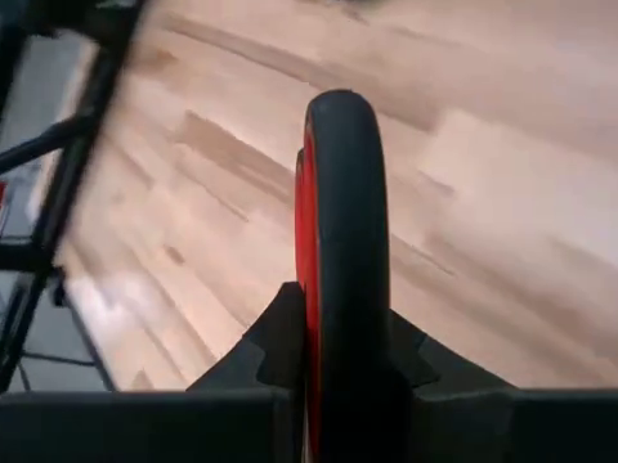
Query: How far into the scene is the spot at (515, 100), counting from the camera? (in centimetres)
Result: 23.4 cm.
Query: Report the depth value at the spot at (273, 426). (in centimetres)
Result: 3.4 cm.
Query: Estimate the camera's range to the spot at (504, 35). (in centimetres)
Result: 24.4 cm.
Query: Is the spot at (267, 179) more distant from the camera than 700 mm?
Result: Nope.
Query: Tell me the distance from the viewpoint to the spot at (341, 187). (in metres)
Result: 0.065 m.
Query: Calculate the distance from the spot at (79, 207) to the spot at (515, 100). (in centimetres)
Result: 60.4 cm.
